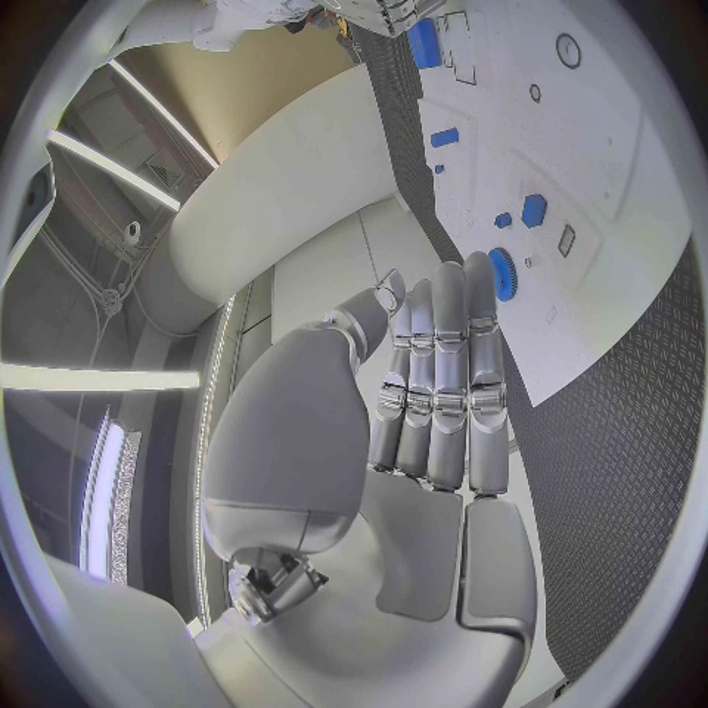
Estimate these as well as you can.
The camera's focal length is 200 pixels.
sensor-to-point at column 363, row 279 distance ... 52in
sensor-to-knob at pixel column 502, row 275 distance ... 8in
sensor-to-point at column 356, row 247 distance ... 56in
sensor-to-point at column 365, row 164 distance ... 46in
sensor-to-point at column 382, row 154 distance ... 45in
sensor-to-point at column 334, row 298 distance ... 52in
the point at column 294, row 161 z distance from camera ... 40in
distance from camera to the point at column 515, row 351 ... 9in
